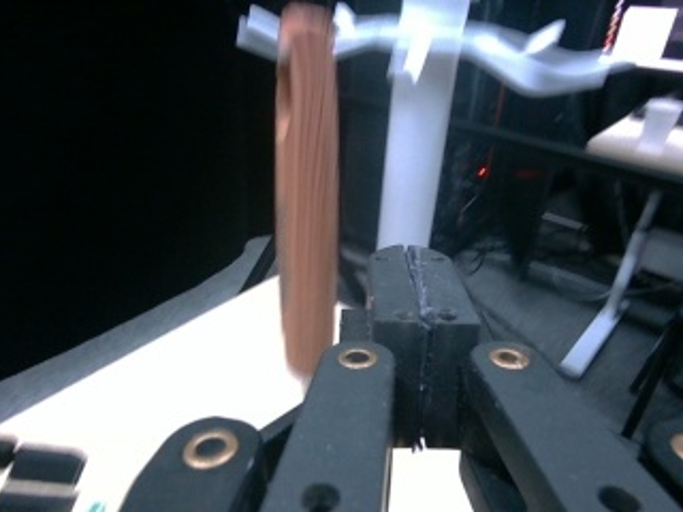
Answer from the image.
Pick the farther one: point column 214, row 274 or point column 9, row 336.
=> point column 214, row 274
Give me the range from the camera to point column 237, row 282. [meters] Digits only.
=> 1.76
How far apart, point to point, are point column 237, row 282 and point column 521, row 139 in meters? Digits only.
=> 1.13
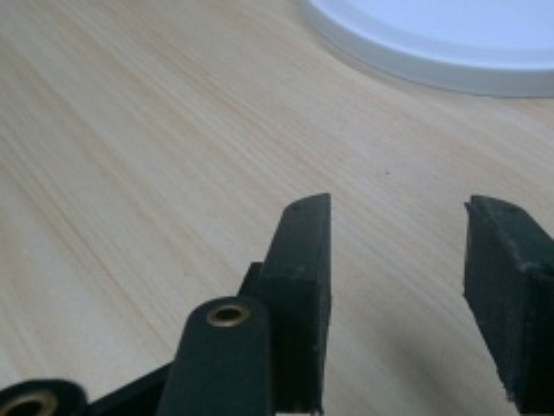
Pick the farther one: point column 122, row 127 or point column 502, row 88.
=> point column 122, row 127
Give me the range from the camera to point column 79, row 104. [meters] Digits only.
=> 0.22
How far apart, point to point, are point column 316, row 320 and point column 122, row 127 in meters? Digits only.
=> 0.15
